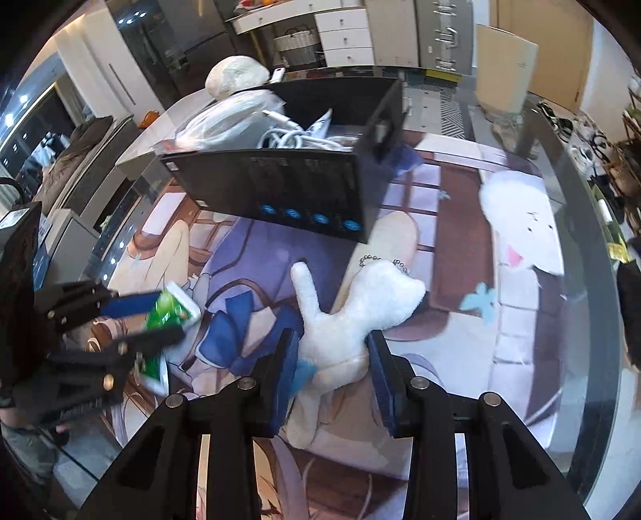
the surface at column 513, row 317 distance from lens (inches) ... 5
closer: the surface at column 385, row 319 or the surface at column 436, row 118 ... surface at column 385, row 319
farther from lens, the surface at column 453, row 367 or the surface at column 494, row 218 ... surface at column 494, row 218
